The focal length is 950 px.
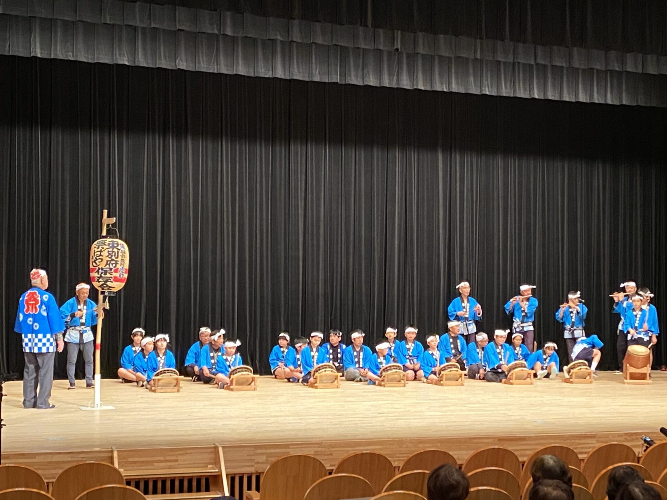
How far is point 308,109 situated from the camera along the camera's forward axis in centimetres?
1563

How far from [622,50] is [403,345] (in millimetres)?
5645

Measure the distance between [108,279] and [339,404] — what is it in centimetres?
291

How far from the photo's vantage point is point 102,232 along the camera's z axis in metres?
11.3

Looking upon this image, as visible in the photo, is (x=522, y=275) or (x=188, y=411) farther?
(x=522, y=275)

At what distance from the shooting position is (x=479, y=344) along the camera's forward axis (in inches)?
567

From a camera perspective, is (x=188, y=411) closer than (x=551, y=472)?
No

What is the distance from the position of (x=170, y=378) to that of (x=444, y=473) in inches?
341

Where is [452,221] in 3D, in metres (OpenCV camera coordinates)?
(2.06, -0.49, 16.40)

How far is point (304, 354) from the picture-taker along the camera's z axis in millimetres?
13668

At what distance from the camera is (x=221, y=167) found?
597 inches

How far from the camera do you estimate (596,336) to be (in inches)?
625

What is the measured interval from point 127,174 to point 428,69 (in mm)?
4899

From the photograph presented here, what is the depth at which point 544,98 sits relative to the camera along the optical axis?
46.1ft

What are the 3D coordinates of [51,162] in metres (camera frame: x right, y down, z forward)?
(-4.12, -1.28, 14.03)

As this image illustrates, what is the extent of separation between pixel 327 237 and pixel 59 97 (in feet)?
15.5

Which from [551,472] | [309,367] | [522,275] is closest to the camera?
[551,472]

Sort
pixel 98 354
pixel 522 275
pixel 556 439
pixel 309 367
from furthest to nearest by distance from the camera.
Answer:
pixel 522 275
pixel 309 367
pixel 98 354
pixel 556 439

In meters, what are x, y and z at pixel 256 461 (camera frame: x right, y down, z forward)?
(-0.61, 1.68, 7.46)

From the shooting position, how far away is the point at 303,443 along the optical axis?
25.0 ft

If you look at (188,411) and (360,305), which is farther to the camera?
(360,305)

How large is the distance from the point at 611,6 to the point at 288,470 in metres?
7.30

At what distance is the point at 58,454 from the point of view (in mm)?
7170
